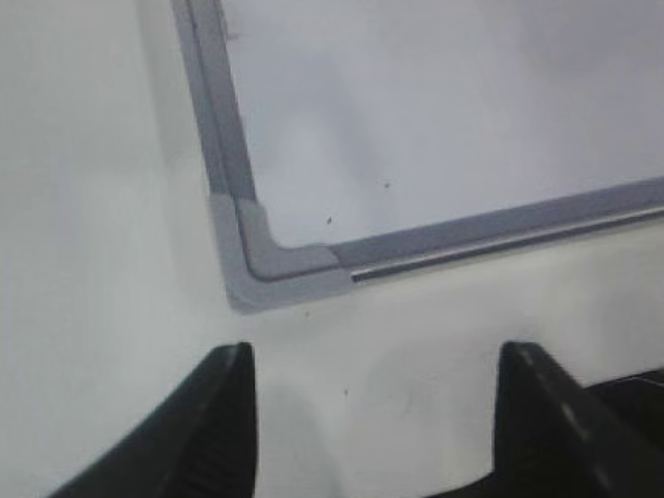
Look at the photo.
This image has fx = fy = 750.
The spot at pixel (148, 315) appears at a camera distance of 0.294 metres.
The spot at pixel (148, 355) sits 0.291 metres from the camera.
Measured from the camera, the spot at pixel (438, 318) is 0.299 metres away.
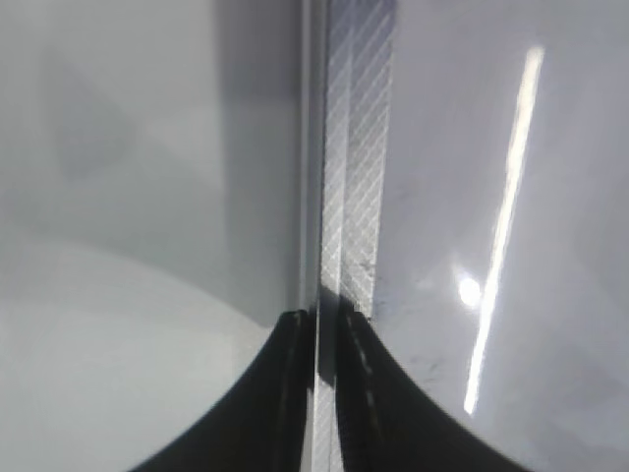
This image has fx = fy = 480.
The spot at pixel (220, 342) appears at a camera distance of 0.123 metres.
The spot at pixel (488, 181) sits 0.118 metres from the camera.
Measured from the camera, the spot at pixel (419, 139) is 0.107 metres away.
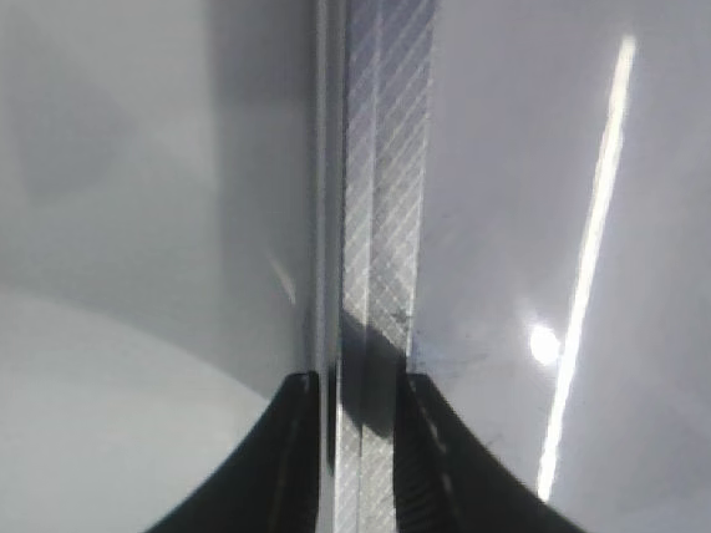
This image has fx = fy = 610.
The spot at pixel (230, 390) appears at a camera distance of 0.121 metres.
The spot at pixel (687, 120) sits 0.121 metres from the camera.
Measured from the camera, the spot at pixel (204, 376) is 0.118 metres away.
